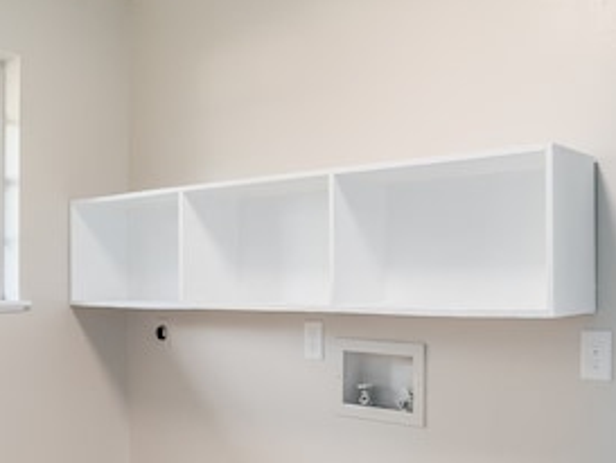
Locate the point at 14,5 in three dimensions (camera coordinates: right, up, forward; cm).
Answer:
(-102, 80, 290)

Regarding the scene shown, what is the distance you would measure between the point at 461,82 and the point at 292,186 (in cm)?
59

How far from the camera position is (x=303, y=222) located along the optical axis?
2455mm

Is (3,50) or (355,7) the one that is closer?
(355,7)

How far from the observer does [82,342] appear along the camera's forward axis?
2.98 m

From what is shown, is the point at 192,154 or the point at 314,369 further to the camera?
the point at 192,154

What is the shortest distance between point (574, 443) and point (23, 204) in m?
2.12

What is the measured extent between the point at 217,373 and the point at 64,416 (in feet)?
2.06

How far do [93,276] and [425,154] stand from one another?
1.45 metres

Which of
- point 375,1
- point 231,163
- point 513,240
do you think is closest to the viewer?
point 513,240

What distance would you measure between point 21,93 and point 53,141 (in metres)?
0.19

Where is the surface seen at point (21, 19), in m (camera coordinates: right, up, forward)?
(-1.01, 0.76, 2.91)

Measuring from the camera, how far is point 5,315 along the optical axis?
2.79 meters

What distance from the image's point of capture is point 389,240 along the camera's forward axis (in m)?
2.19

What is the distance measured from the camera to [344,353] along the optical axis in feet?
7.73

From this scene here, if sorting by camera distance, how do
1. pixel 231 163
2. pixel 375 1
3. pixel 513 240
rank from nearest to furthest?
pixel 513 240 < pixel 375 1 < pixel 231 163

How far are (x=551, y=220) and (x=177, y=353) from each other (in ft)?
5.71

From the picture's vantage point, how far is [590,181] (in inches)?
70.0

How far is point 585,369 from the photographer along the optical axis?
1783 mm

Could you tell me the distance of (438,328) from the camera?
2.10 metres

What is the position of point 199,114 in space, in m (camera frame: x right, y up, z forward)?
(-0.39, 0.44, 2.90)

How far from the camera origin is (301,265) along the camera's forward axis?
96.4 inches

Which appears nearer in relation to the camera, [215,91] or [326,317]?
[326,317]
